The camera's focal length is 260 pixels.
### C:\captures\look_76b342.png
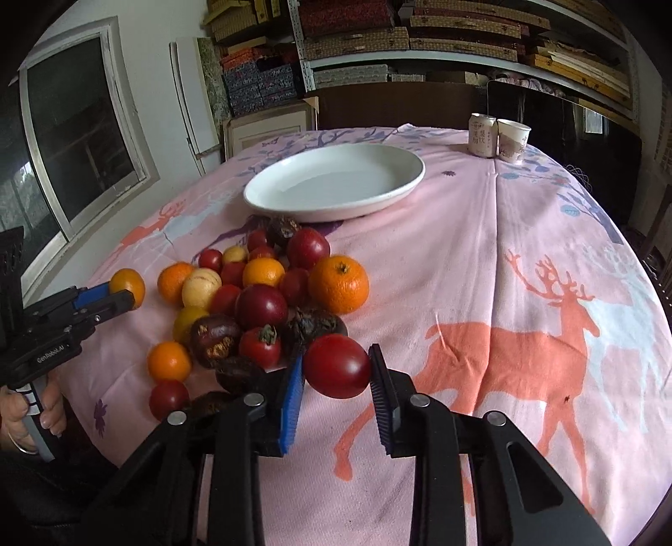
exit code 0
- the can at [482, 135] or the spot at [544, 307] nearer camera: The spot at [544, 307]
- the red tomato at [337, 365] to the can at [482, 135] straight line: 53.1 centimeters
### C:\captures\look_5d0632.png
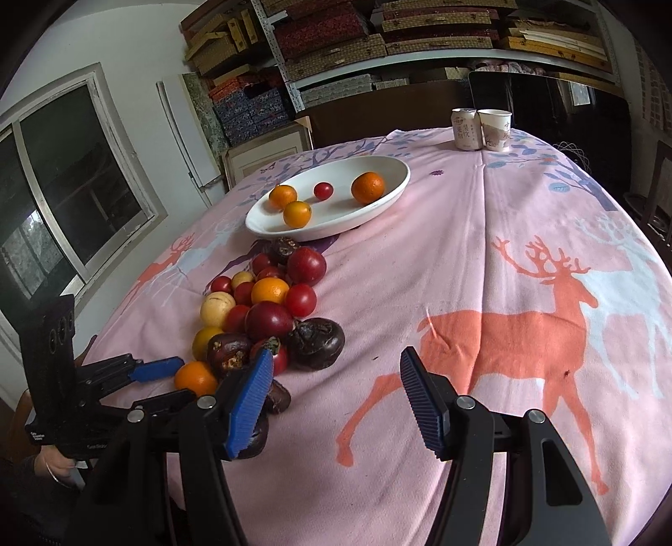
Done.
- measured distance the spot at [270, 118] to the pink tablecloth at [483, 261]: 160.7 centimeters
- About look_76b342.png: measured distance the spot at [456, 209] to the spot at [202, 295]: 29.2 centimeters
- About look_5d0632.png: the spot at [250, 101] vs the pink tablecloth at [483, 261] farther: The spot at [250, 101]
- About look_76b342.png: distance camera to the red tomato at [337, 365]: 10.5 centimeters
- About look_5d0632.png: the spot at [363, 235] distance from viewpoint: 30.3 centimeters
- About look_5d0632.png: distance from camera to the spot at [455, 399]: 7.6 centimeters
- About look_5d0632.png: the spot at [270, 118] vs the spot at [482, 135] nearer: The spot at [482, 135]
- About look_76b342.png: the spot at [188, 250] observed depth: 31.4 centimeters
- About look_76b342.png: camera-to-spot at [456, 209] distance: 28.5 centimeters
